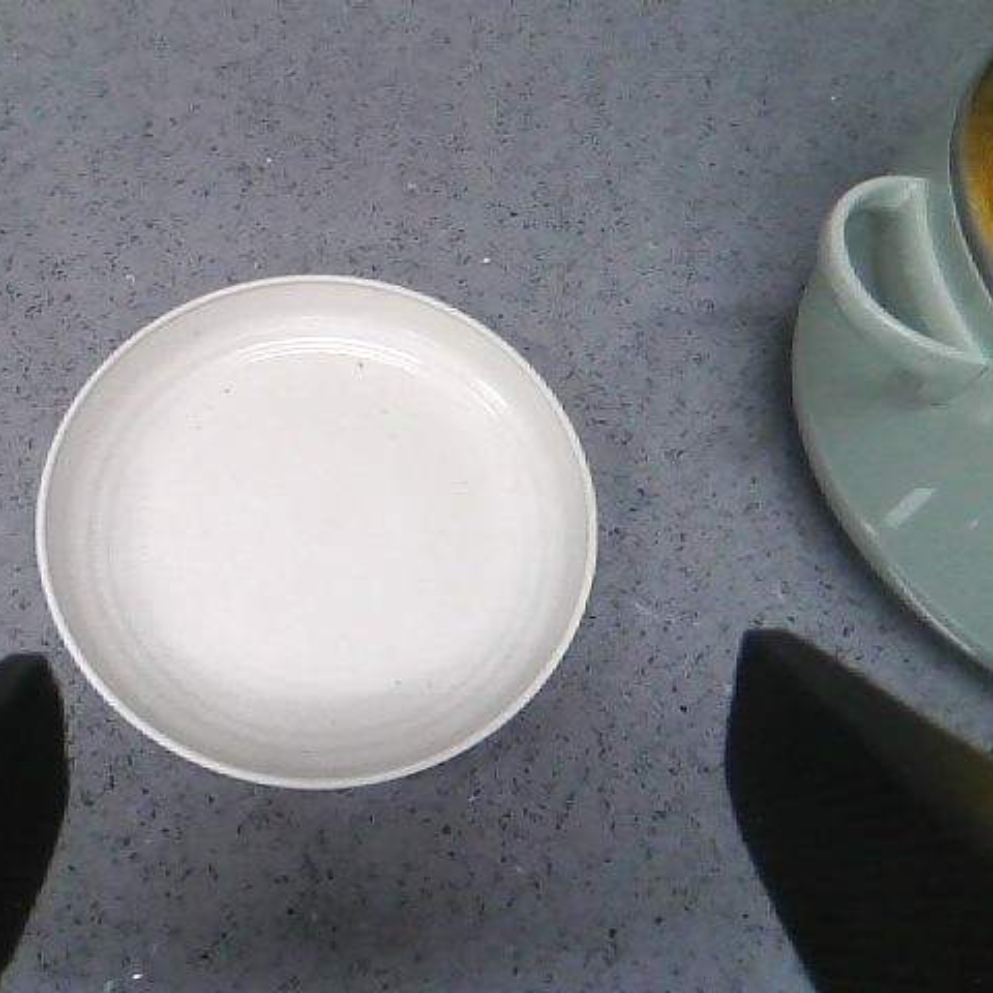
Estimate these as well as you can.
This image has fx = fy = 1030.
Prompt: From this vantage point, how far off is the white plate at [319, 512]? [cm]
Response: 37.5 cm

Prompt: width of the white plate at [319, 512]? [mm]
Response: 190 mm

